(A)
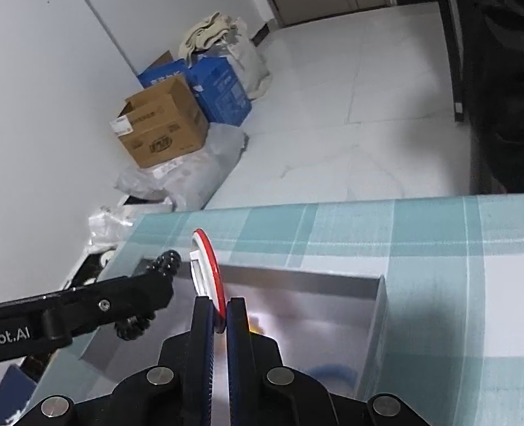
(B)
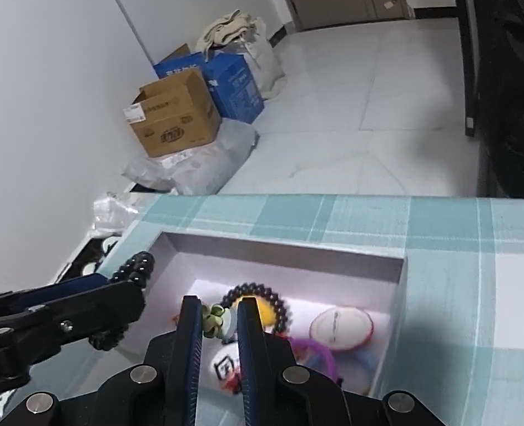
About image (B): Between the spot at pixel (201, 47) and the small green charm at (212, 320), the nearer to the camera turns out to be the small green charm at (212, 320).
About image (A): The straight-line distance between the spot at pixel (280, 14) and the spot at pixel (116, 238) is 81 inches.
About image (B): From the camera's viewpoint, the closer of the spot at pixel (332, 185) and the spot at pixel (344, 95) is the spot at pixel (332, 185).
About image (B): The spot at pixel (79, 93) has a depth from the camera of 38 inches.
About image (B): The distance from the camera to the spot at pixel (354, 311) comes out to 9 inches.
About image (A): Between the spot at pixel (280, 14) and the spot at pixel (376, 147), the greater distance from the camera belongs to the spot at pixel (280, 14).
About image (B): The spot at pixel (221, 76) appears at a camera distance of 48 inches.
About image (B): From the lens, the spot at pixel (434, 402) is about 6 inches away.
